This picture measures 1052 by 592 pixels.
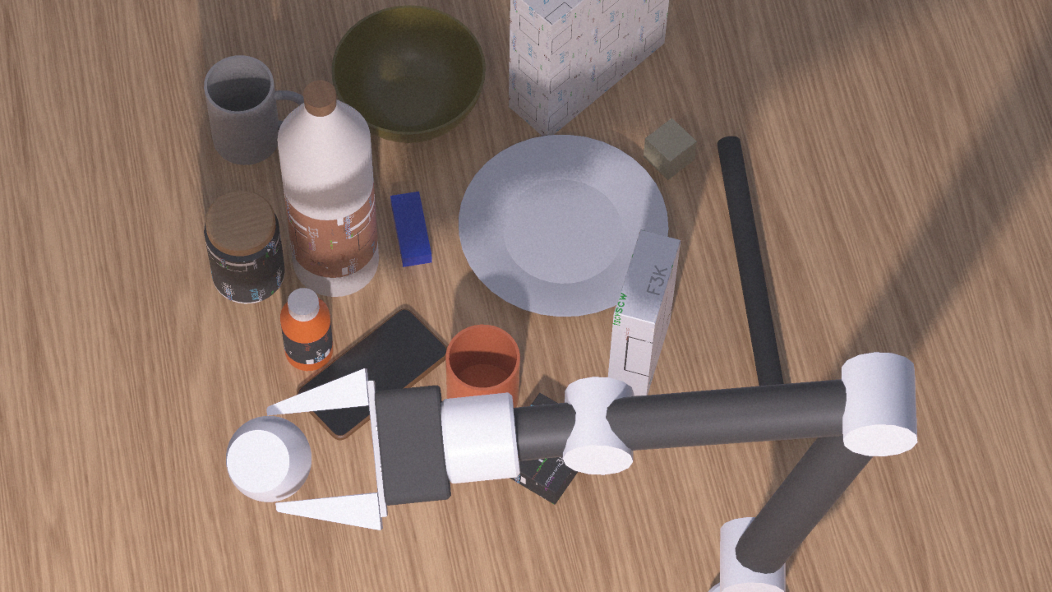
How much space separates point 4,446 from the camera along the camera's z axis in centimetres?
262.2

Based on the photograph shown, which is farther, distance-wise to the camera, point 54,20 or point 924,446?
point 54,20

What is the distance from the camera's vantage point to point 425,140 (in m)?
2.749

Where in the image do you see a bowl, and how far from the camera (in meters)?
[409,72], 2.831 meters

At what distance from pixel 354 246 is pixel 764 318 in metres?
0.417

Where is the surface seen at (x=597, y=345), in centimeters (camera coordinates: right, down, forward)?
(7.2, 5.0, 268.4)

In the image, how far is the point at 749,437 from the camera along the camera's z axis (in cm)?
215.6

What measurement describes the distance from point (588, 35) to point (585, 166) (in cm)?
15.1

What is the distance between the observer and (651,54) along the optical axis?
2.852 metres

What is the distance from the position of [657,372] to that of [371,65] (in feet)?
1.515

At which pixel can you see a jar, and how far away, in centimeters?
[244,247], 260.4 centimeters

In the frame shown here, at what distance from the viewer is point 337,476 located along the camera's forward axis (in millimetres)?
2611

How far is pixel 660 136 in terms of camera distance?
2758 millimetres

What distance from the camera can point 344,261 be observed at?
2.645 meters

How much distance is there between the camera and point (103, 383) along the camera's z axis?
2656 millimetres

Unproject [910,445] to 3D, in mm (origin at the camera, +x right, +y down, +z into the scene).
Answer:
(303, 118, 2102)

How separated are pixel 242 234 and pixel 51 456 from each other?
0.288 m

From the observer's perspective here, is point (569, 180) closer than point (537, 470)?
No
